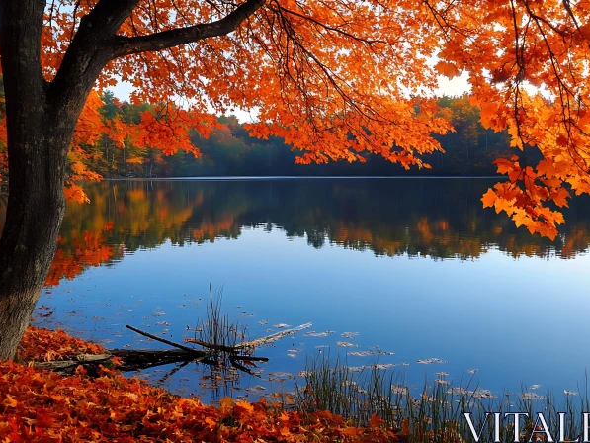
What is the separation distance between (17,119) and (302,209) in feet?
104

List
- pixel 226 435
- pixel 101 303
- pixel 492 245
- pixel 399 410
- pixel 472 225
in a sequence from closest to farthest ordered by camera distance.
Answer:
pixel 226 435 < pixel 399 410 < pixel 101 303 < pixel 492 245 < pixel 472 225

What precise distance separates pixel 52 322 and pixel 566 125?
30.2ft

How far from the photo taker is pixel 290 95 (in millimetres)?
9115

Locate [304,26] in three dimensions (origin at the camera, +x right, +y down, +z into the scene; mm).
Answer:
(173, -3239, 8588)

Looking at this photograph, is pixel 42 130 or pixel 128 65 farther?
pixel 128 65

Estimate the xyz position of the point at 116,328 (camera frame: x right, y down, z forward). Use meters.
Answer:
(-3.21, 1.93, 9.59)

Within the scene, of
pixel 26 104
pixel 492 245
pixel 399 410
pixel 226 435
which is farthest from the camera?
pixel 492 245

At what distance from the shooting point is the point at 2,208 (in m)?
32.1

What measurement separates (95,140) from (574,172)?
33.5 feet

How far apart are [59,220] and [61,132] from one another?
80cm

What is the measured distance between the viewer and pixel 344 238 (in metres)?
22.6

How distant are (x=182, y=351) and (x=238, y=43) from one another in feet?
17.1

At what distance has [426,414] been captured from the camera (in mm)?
6020

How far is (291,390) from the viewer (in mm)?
6963

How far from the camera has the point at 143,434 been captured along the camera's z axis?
3717 millimetres

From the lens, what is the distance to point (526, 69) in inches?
162

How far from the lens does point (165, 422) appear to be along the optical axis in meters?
3.89

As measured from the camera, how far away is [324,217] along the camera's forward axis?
31091 millimetres

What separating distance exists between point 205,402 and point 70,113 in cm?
374

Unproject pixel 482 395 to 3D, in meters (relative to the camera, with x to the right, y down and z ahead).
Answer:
(2.61, 2.41, 7.01)

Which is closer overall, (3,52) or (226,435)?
(226,435)

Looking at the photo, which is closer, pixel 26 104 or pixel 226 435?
pixel 226 435
